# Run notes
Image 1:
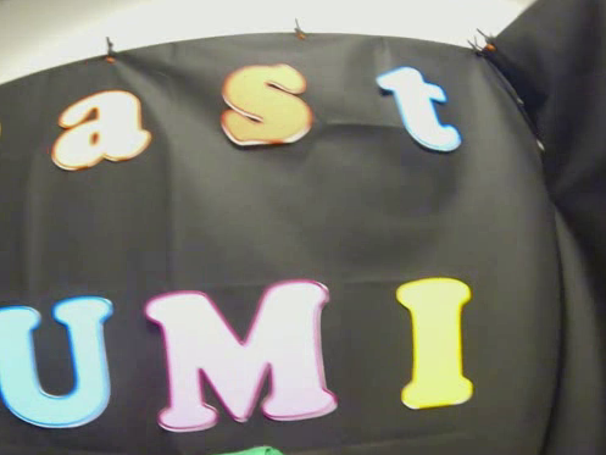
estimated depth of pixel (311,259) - 79.7 centimeters
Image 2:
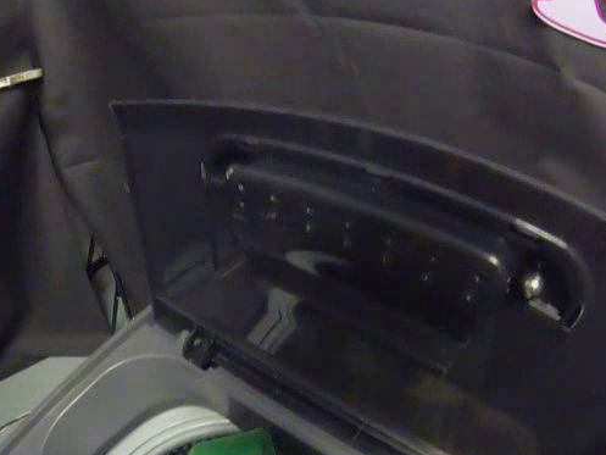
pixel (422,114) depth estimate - 51.3 centimeters
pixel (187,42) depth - 57.9 centimeters
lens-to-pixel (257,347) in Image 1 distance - 72.7 centimeters
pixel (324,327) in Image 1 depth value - 75.5 centimeters
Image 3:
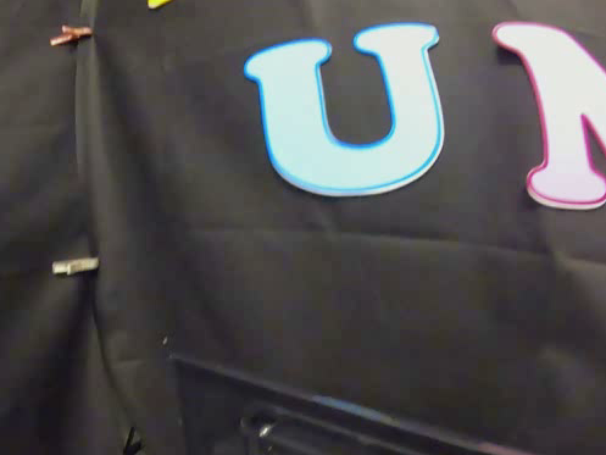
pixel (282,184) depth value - 66.7 centimeters
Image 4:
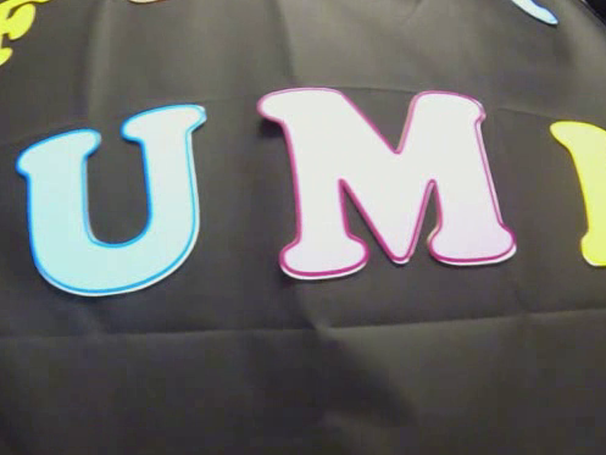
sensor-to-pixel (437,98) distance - 60.2 centimeters
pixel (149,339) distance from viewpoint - 51.4 centimeters
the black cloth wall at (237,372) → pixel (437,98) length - 57.8 centimeters
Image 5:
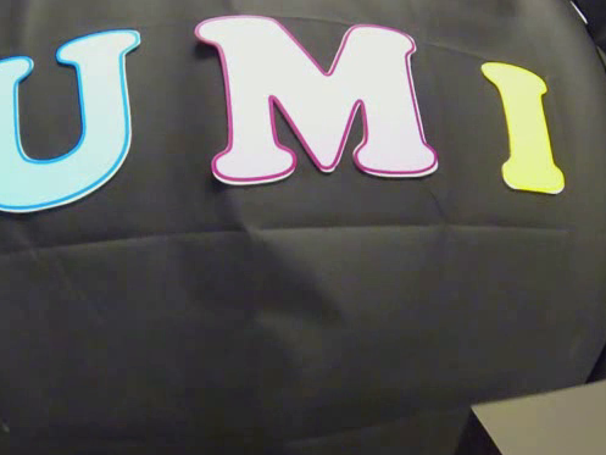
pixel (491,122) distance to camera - 65.8 centimeters
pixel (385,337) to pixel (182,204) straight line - 40.3 centimeters
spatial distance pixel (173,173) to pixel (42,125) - 23.0 centimeters
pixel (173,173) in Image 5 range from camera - 54.9 centimeters
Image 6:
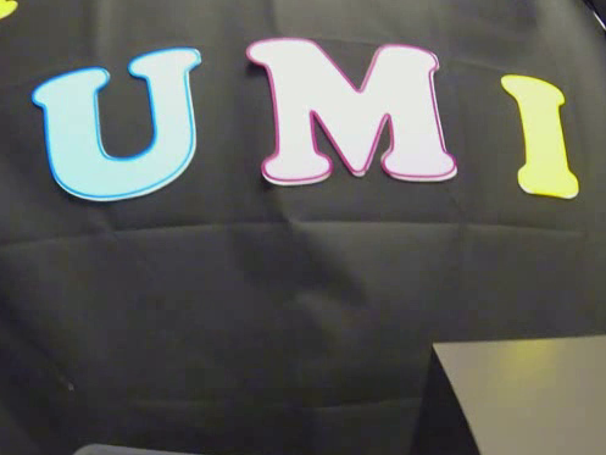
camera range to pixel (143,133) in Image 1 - 85.1 centimeters
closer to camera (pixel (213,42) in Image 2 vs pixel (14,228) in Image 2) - pixel (213,42) in Image 2
